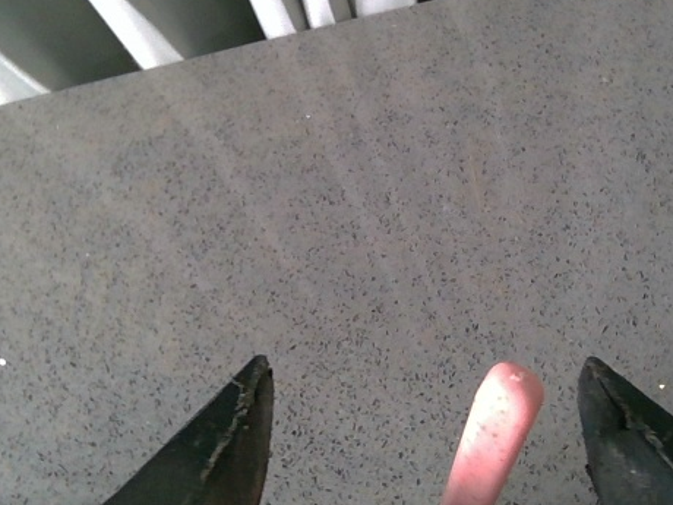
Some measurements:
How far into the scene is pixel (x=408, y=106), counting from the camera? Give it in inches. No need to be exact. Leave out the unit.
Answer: 14
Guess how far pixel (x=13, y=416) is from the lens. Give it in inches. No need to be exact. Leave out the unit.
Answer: 13
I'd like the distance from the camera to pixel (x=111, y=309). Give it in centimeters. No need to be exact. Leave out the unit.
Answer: 35
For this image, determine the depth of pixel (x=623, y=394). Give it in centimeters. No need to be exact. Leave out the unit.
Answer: 8
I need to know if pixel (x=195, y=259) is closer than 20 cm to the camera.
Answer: no
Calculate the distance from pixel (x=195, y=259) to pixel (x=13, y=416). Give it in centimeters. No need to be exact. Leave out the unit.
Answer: 13
